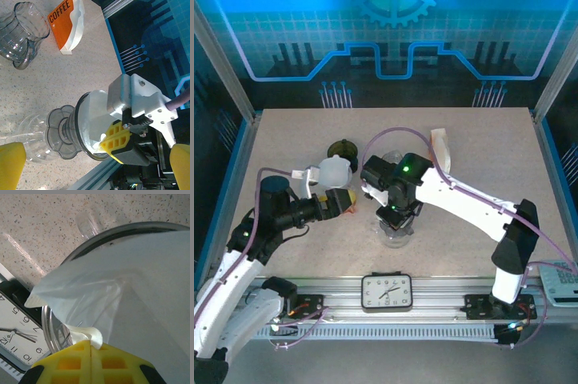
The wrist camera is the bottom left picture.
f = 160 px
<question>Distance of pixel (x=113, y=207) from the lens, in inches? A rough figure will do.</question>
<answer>9</answer>
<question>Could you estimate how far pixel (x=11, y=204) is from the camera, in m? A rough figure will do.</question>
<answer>0.22</answer>
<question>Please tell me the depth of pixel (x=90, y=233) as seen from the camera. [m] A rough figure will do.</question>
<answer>0.23</answer>
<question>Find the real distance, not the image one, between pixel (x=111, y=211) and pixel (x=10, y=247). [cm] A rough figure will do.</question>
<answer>16</answer>
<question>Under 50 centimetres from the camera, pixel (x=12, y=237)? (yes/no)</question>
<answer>yes</answer>
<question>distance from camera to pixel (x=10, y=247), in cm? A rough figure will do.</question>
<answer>24</answer>
